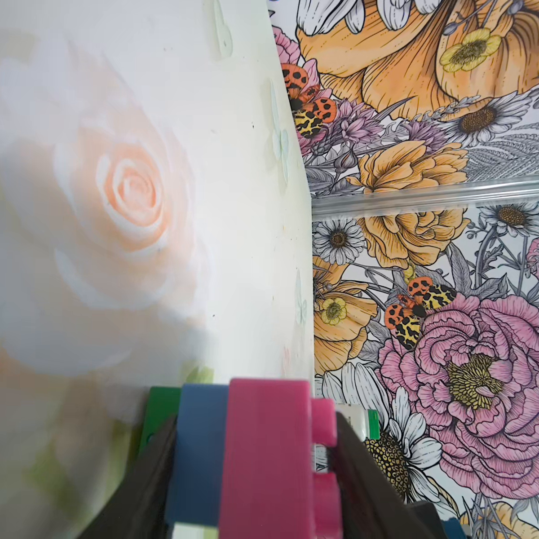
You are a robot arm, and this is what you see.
whats the distance to the small pink studded plastic brick from the gripper fingers
About 3.7 centimetres
